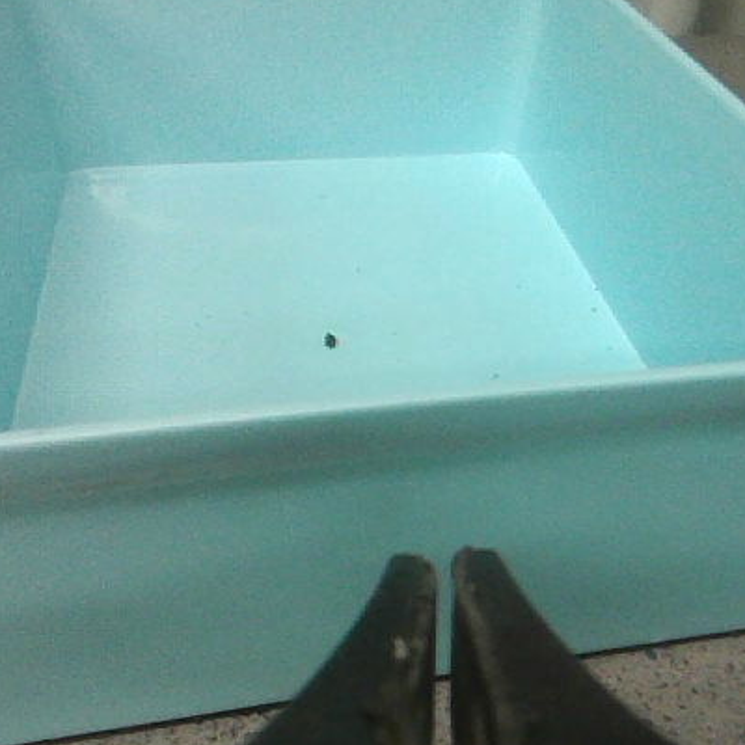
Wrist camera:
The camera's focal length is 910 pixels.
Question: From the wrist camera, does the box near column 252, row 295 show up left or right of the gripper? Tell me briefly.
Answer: Left for the box.

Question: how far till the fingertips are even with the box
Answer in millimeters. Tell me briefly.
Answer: About 248 millimetres.

